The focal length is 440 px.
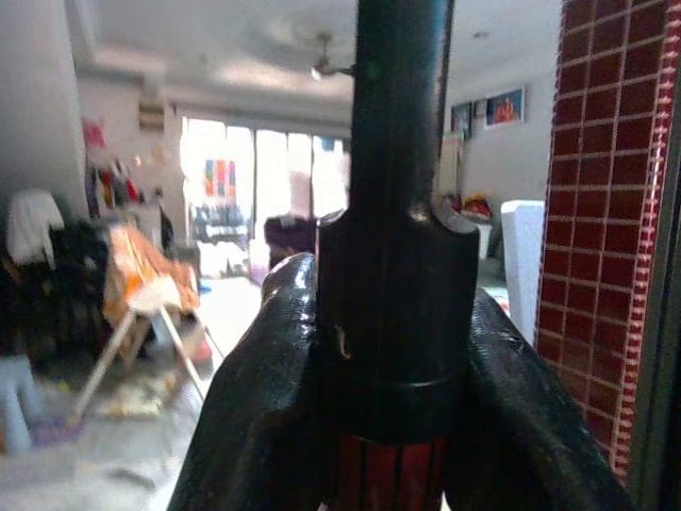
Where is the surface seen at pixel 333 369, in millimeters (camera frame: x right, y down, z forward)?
(-2, 16, 60)

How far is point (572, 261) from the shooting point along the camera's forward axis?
0.722m

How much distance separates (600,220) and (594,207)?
25mm

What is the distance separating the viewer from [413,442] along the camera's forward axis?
2.36 inches

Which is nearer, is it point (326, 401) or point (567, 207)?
point (326, 401)

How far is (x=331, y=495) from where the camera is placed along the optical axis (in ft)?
0.225

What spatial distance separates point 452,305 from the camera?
0.187ft

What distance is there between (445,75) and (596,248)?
0.730m

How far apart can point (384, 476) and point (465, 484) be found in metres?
0.011

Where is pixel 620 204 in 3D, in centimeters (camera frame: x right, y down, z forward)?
(41.4, -7.3, 65.0)

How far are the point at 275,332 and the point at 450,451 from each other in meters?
0.031

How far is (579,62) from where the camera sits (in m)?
0.714

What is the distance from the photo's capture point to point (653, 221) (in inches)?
24.44

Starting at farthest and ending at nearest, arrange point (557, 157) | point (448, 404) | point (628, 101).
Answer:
point (557, 157) → point (628, 101) → point (448, 404)

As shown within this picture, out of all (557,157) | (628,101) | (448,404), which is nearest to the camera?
(448,404)

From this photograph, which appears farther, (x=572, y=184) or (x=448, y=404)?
(x=572, y=184)

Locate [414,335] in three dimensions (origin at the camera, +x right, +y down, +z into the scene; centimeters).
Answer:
(0.9, 1.1, 5.6)

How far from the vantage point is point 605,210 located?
2.201 feet

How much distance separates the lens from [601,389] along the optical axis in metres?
0.671

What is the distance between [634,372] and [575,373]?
3.53 inches

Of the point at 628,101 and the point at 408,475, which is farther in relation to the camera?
the point at 628,101

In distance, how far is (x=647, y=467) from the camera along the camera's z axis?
674 millimetres
